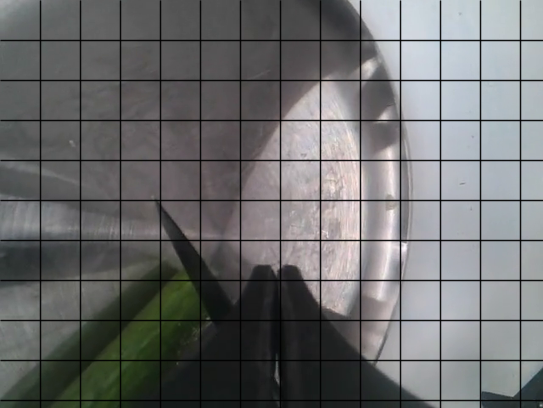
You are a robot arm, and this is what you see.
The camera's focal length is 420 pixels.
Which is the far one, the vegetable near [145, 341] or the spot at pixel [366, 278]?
the spot at pixel [366, 278]
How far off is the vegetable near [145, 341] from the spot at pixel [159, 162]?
~67 mm
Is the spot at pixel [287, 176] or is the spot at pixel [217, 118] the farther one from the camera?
the spot at pixel [287, 176]
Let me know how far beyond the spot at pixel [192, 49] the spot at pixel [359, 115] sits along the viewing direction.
~63 mm
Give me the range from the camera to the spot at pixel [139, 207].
~165 mm
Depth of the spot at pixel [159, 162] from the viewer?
~169 mm
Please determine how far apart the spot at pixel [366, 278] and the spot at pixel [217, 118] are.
~137 mm
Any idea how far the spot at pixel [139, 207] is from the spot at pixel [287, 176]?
~78 mm
